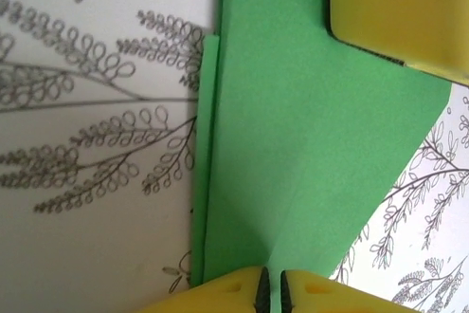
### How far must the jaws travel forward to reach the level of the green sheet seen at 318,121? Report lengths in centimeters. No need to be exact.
Approx. 2 centimeters.

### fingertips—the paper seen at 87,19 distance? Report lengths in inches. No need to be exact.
I estimate 3 inches.

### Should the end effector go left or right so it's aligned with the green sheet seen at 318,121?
Right, that's it.

